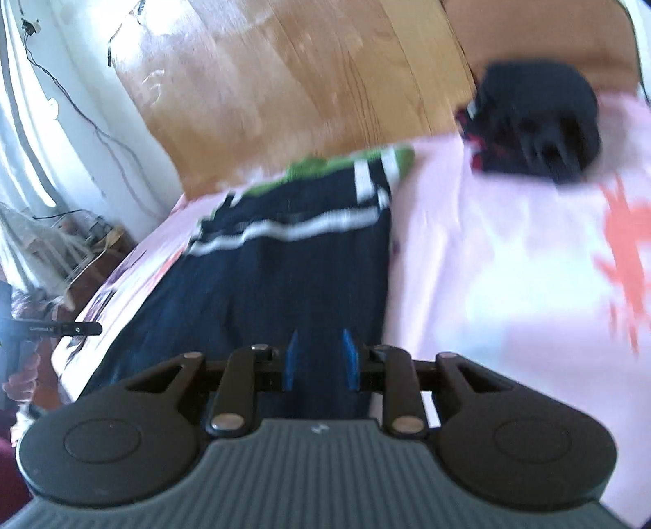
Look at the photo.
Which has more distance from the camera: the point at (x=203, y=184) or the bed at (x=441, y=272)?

the point at (x=203, y=184)

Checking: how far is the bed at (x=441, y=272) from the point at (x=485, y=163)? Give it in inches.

5.3 inches

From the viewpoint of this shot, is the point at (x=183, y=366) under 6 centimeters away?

no

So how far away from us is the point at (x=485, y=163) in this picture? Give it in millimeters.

261 millimeters

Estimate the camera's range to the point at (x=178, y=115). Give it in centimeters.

54.6 centimeters

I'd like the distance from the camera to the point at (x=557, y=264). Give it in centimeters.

16.3 centimeters

